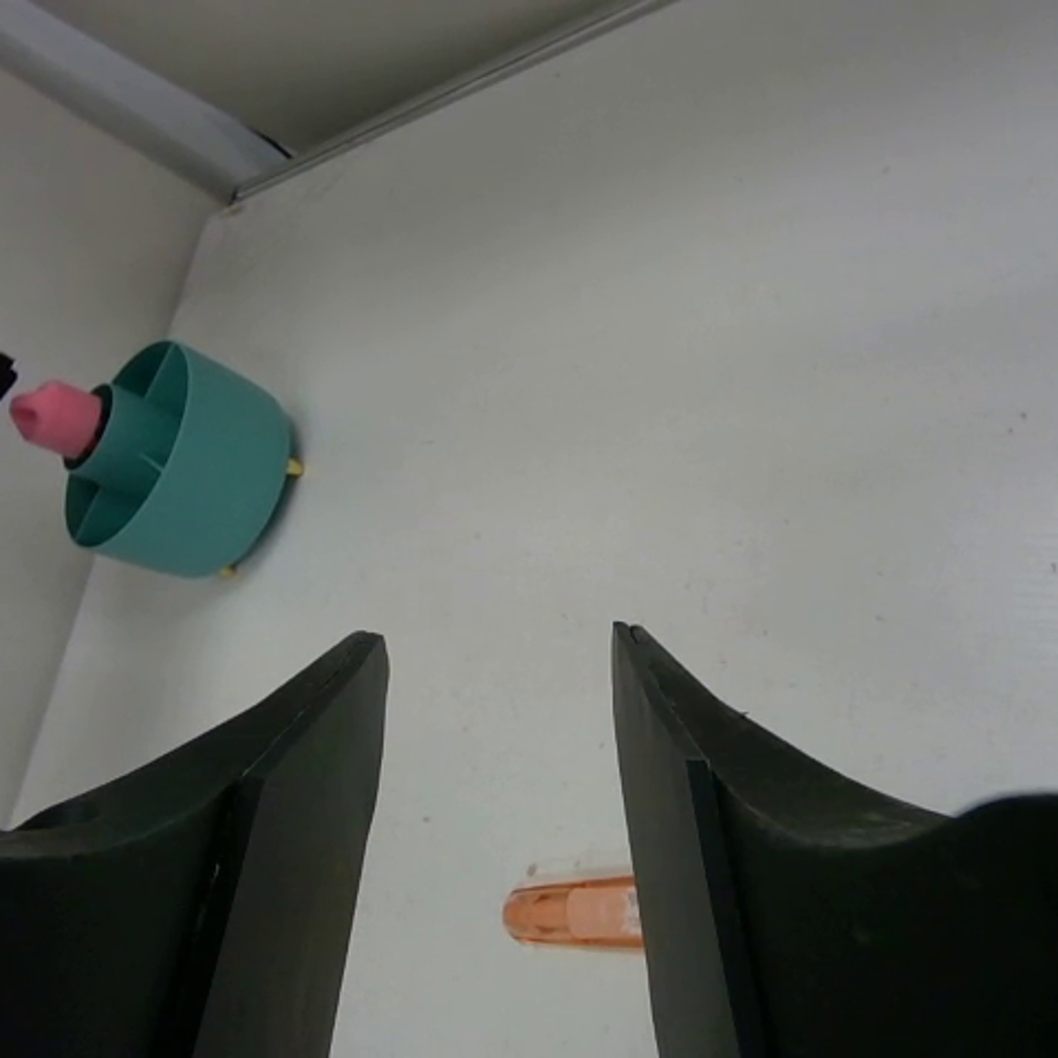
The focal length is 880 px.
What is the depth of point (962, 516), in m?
0.315
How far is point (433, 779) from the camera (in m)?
0.432
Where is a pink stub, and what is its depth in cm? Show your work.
Position in the image: (56, 417)
Edge pixels: (43, 445), (67, 386)
Span in the image = sqrt((67 - 43)**2 + (445 - 386)**2) = 64 px
Physical span ~ 3.8 cm
Depth = focal length * physical span / span in the image = 880 * 3.8 / 64 = 52.2 cm
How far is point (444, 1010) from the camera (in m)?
0.385
